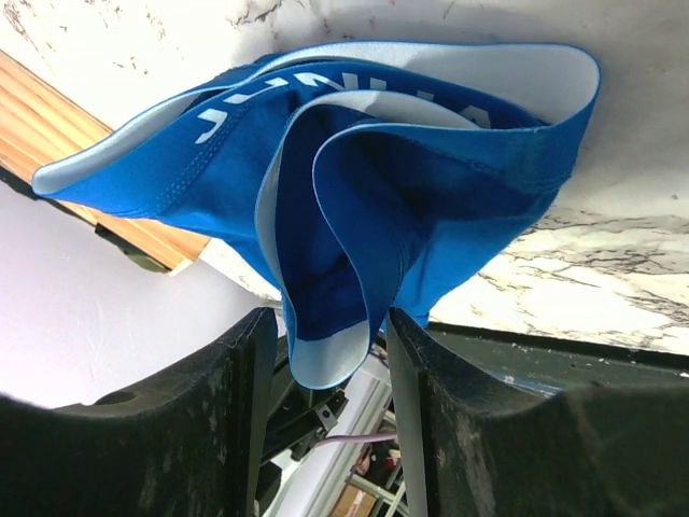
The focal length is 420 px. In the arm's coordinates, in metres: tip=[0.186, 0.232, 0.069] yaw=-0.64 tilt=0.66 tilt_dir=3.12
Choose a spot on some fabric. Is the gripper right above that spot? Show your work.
Fabric: at (367, 171)
Going straight down, the gripper lands at: (410, 192)
Error right in the image ≈ -0.009 m
Error up in the image ≈ 0.036 m
Image right, in the arm's axes = (cos(yaw), sin(yaw)) = (cos(-0.64), sin(-0.64)) = (0.802, -0.597)
Image up, in the arm's axes = (-sin(yaw), cos(yaw)) = (0.597, 0.802)
Move = error right × image right + error up × image up = -0.009 × (0.802, -0.597) + 0.036 × (0.597, 0.802) = (0.014, 0.034) m
New position = tip + move = (0.186, 0.232) + (0.014, 0.034) = (0.200, 0.266) m
Length of the move = √(0.014² + 0.034²) = 0.037 m
Lined up (within 0.02 m)? 0.037 ≥ 0.02, so no
